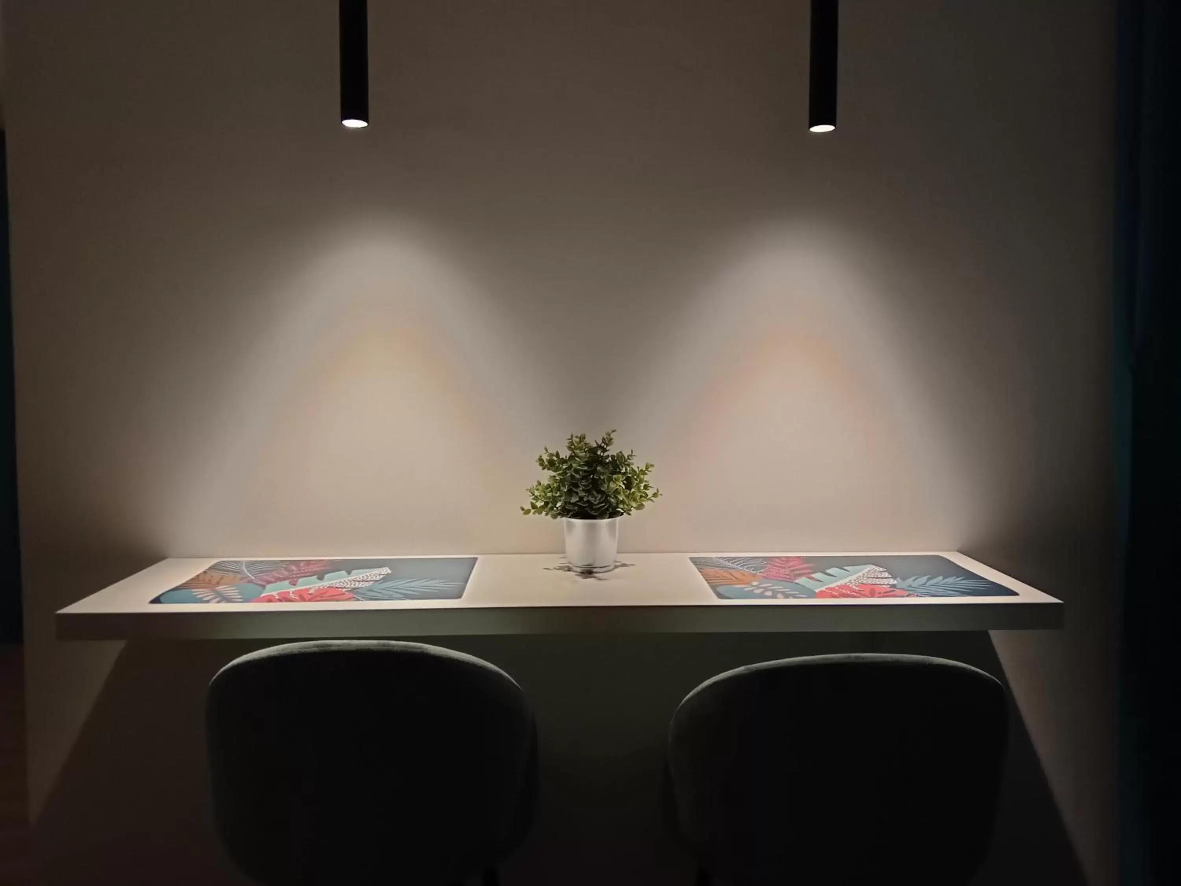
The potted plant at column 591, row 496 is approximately 0.21 meters in width.
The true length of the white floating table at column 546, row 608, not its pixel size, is 1.39 meters.
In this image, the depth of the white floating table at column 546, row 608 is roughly 1.60 meters.
